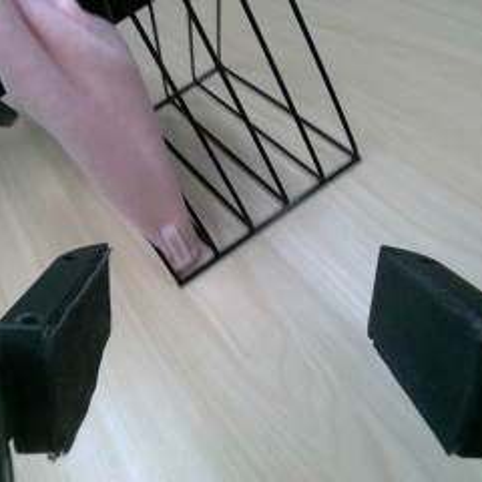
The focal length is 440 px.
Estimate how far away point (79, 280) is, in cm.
8.4
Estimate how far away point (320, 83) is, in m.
0.366
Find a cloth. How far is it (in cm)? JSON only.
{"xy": [55, 49], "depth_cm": 20.4}
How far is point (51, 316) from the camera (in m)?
0.070
